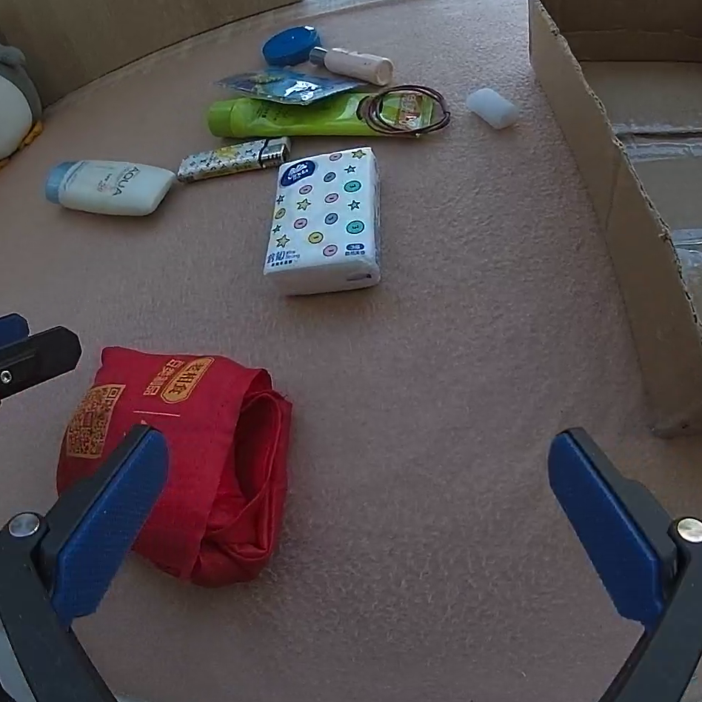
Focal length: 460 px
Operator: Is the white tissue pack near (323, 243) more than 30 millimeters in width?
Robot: Yes
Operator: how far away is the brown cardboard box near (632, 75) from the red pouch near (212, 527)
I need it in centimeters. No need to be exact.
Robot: 36 centimeters
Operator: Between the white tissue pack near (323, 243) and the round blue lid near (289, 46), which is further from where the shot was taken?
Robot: The round blue lid
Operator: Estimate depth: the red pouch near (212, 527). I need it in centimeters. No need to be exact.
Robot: 15 centimeters
